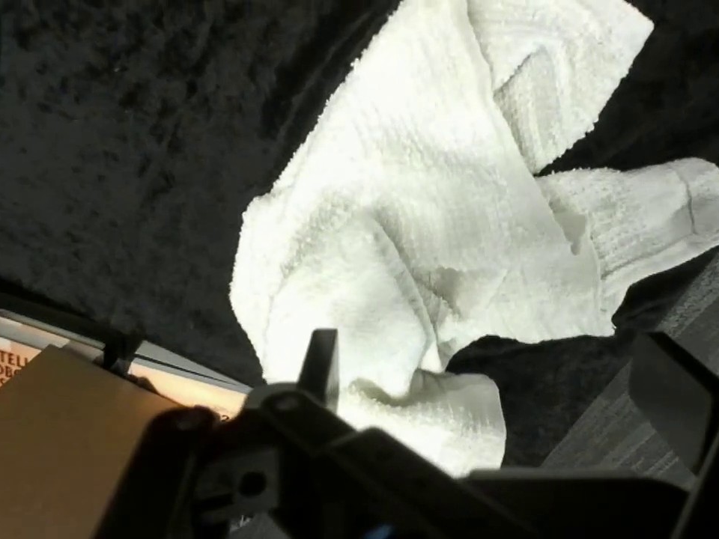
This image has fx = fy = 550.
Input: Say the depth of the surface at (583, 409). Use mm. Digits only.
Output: 308
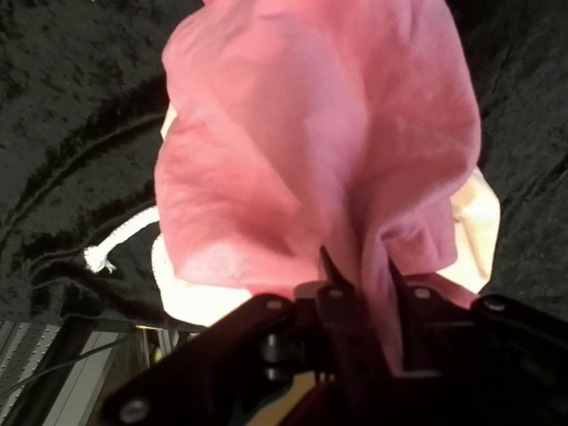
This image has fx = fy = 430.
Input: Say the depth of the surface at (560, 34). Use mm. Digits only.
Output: 306
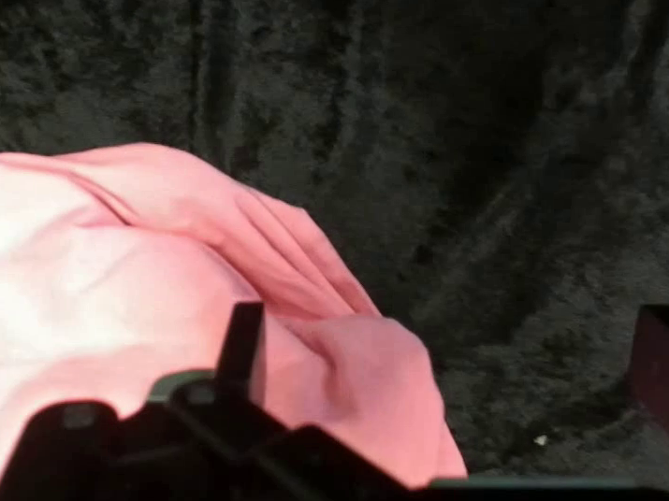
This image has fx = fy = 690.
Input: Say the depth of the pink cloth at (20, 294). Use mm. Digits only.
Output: 242
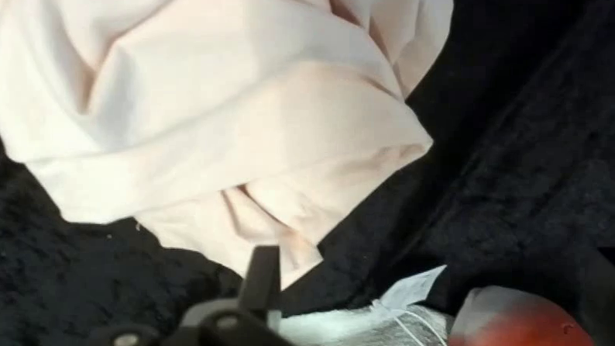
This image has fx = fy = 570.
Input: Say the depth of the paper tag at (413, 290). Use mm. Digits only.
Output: 349
